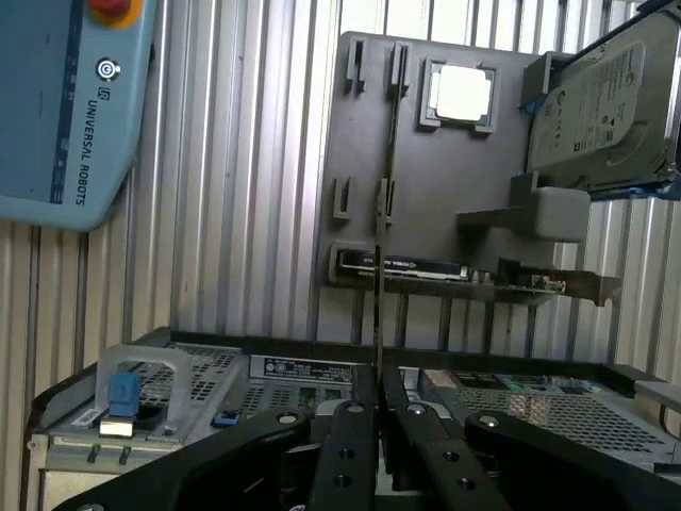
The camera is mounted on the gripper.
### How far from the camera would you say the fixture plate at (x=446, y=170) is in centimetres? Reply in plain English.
It's about 35.9 cm away.

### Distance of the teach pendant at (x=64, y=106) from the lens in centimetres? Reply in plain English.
The teach pendant at (x=64, y=106) sits about 30.9 cm away.

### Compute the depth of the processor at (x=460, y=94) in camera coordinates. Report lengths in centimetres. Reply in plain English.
Approximately 34.2 cm.

